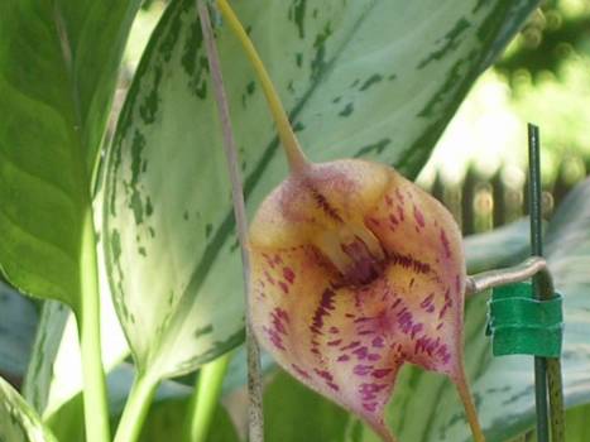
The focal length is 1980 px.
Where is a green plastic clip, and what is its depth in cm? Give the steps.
Location: (524, 322)
Edge pixels: (489, 303), (561, 341)
Apparent size = √((561 − 489)² + (341 − 303)²) = 81 px
Actual size ≈ 1.7 cm
Depth = focal length × actual size / apparent size = 1980 × 1.7 / 81 = 41.6 cm
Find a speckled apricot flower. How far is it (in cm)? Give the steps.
Location: (356, 282)
Edge pixels: (321, 166), (382, 418)
Apparent size = √((382 − 321)² + (418 − 166)²) = 259 px
Actual size ≈ 4.9 cm
Depth = focal length × actual size / apparent size = 1980 × 4.9 / 259 = 37.5 cm
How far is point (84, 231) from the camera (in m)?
0.481
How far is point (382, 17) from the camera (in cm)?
47.2
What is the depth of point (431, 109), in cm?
46.2
